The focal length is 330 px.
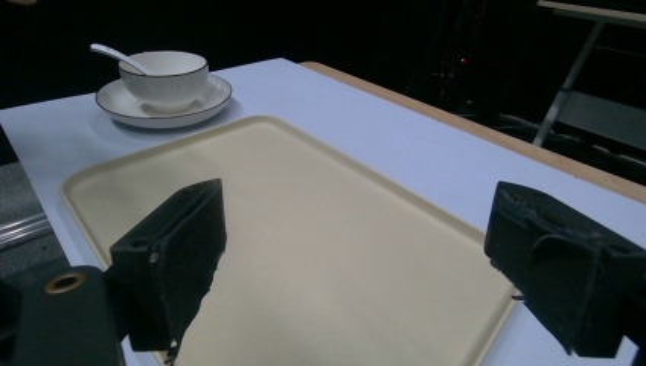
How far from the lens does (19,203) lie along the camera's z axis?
3.778 ft

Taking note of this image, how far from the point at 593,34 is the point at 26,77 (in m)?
1.96

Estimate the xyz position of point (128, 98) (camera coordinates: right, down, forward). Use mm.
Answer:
(-282, -122, 479)

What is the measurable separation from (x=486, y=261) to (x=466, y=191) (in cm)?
10.9

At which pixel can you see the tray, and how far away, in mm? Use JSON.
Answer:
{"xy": [305, 212], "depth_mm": 327}

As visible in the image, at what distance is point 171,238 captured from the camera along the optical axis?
0.226ft

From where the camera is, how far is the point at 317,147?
0.42m

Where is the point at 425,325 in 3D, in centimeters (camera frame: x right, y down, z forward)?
(7.4, 10.3, 23.8)

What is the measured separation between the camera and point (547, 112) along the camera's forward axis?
170.2cm

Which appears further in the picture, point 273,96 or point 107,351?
point 273,96

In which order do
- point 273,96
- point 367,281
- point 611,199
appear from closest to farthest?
point 367,281
point 611,199
point 273,96

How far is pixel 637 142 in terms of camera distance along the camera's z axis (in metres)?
1.40

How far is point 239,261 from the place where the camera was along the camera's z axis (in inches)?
10.72

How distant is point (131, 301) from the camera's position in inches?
2.60

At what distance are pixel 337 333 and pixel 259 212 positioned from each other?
14.0cm

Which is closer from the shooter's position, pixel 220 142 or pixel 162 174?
pixel 162 174

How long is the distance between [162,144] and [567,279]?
408mm

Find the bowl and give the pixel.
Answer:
[163,75]

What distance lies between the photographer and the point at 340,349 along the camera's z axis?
0.720 feet
